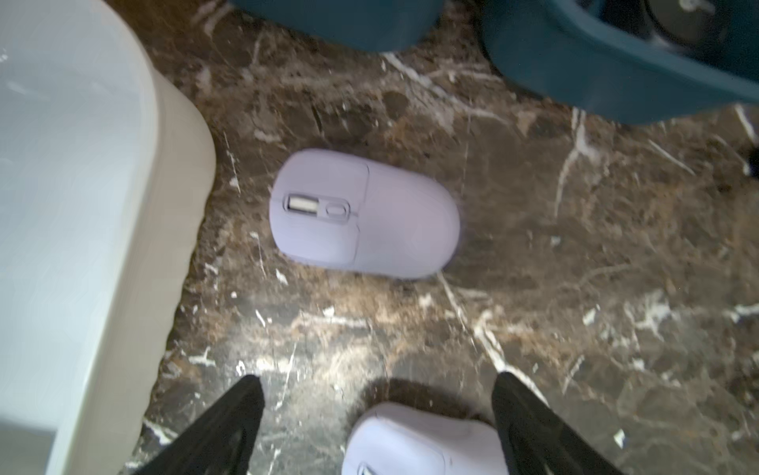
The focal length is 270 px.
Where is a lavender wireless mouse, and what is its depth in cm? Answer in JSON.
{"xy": [359, 215], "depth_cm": 13.1}
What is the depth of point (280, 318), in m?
0.166
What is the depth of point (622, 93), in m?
0.137
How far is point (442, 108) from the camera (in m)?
0.168
